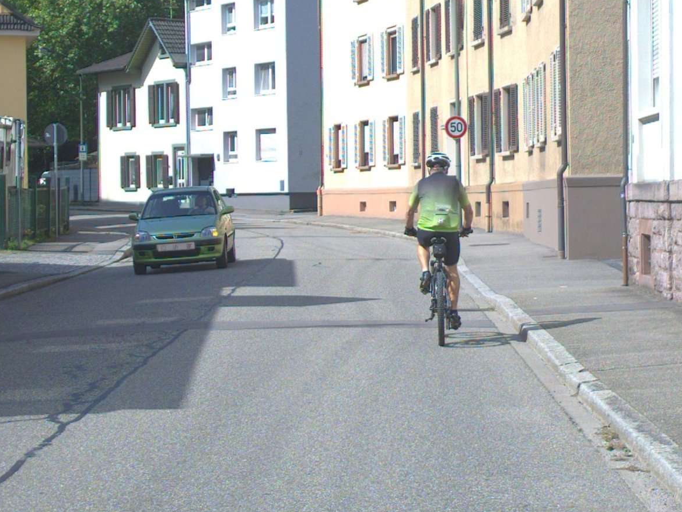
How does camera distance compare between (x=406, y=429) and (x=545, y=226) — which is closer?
(x=406, y=429)

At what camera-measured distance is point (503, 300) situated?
957 inches

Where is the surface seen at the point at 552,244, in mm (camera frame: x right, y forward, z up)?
(3924, 37000, 200)

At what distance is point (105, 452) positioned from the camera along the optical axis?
1124 centimetres

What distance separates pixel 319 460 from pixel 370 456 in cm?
30

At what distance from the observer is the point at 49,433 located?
12.1 meters

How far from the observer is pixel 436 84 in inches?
2379

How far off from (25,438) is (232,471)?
6.06 ft

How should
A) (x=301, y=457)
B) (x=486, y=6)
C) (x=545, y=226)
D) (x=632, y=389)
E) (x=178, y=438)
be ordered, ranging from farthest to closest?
(x=486, y=6), (x=545, y=226), (x=632, y=389), (x=178, y=438), (x=301, y=457)

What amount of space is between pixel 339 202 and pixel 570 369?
5721 centimetres

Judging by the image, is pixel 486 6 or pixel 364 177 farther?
pixel 364 177

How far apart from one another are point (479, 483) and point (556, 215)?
30184mm

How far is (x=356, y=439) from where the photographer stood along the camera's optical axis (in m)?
11.9

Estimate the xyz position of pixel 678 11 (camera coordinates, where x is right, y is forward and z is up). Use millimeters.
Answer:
(3669, 21667, 2641)

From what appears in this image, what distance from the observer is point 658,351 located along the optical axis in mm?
15890

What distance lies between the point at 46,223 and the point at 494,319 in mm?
27786

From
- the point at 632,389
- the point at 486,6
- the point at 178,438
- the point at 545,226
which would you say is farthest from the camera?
the point at 486,6

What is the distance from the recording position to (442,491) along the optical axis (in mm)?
9923

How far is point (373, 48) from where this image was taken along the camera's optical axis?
68210 millimetres

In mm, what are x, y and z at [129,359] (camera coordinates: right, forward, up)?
(-1796, 17067, -871)

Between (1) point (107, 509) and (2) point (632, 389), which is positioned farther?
(2) point (632, 389)

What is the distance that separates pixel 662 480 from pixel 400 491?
4.55 ft

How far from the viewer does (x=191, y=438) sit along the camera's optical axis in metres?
11.8
